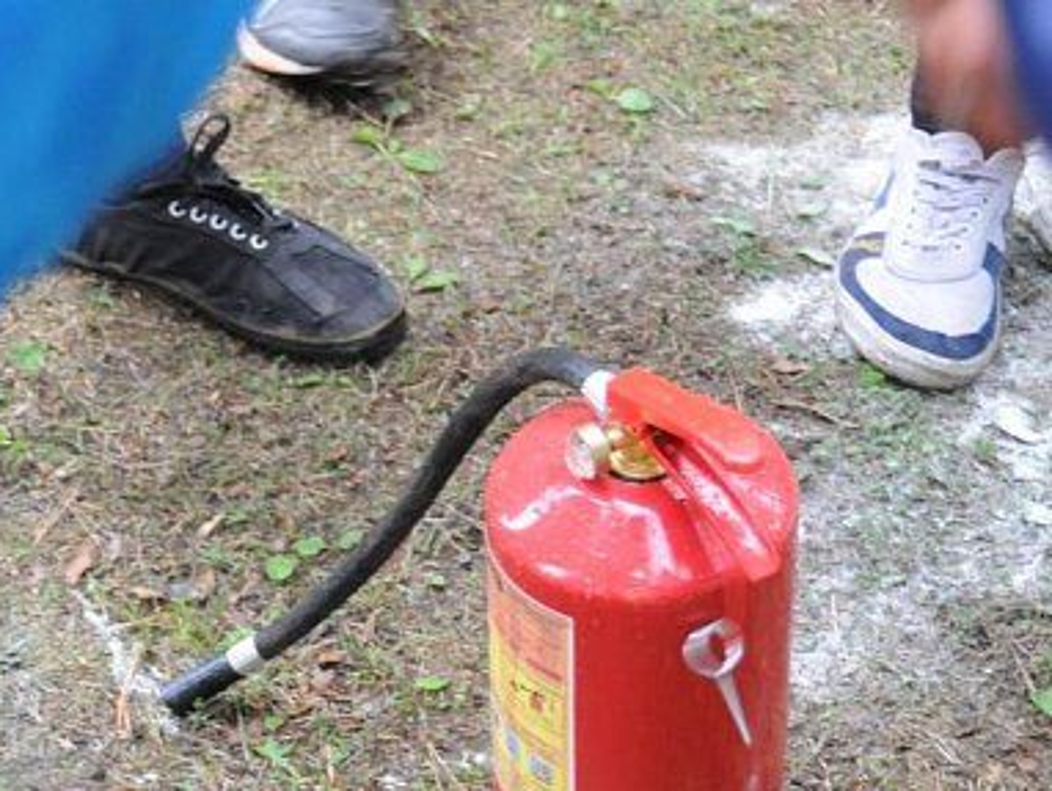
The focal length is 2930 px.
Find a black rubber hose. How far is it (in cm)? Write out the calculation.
Location: (392, 525)
Endpoints: (177, 712), (574, 354)
Span in the image = √((574 - 177)² + (712 - 354)²) = 535 px
Physical span ≈ 28.4 cm
Depth = focal length · physical span / span in the image = 2930 · 28.4 / 535 = 155.5 cm
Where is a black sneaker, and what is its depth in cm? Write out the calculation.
Location: (243, 260)
Endpoints: (114, 202), (403, 334)
Span in the image = √((403 - 114)² + (334 - 202)²) = 318 px
Physical span ≈ 20.8 cm
Depth = focal length · physical span / span in the image = 2930 · 20.8 / 318 = 191.6 cm
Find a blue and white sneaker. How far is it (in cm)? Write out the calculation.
Location: (932, 263)
Endpoints: (904, 381), (959, 133)
Span in the image = √((959 - 904)² + (381 - 133)²) = 254 px
Physical span ≈ 15.9 cm
Depth = focal length · physical span / span in the image = 2930 · 15.9 / 254 = 183.4 cm
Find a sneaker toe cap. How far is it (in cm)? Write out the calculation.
Location: (926, 310)
Endpoints: (841, 285), (995, 329)
Span in the image = √((995 - 841)² + (329 - 285)²) = 160 px
Physical span ≈ 10.0 cm
Depth = focal length · physical span / span in the image = 2930 · 10.0 / 160 = 183.1 cm
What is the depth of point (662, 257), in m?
1.952
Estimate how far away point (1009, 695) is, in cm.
164.5
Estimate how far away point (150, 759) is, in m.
1.657
